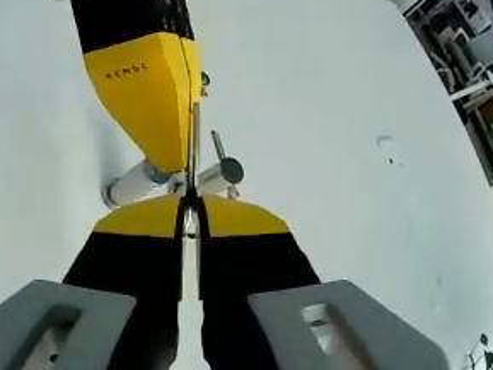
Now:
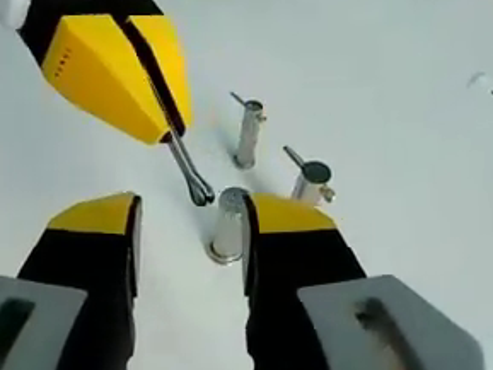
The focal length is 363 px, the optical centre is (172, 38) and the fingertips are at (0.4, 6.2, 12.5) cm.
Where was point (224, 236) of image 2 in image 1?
[125, 185]
